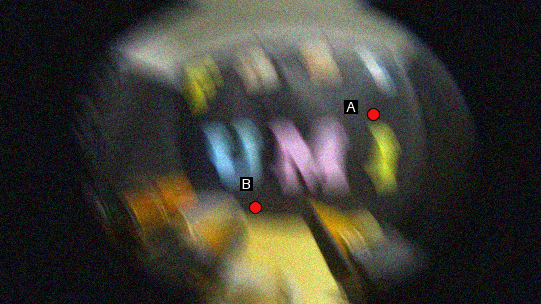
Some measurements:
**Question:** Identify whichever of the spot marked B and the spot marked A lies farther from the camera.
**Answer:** spot marked B

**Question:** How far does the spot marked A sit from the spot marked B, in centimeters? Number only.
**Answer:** 89.8

